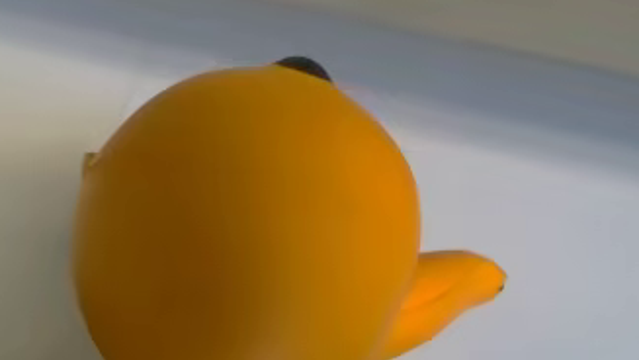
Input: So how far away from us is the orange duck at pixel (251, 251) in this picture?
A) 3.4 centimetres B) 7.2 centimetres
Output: B)
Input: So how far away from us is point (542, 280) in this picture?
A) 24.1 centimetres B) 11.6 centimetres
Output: A)
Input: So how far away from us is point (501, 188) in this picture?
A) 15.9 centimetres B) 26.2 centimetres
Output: B)
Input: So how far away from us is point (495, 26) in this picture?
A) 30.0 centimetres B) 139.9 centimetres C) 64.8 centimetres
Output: A)
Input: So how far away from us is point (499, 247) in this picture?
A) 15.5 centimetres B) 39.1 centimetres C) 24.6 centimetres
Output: C)
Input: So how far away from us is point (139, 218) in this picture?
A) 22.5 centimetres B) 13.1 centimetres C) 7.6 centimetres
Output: C)
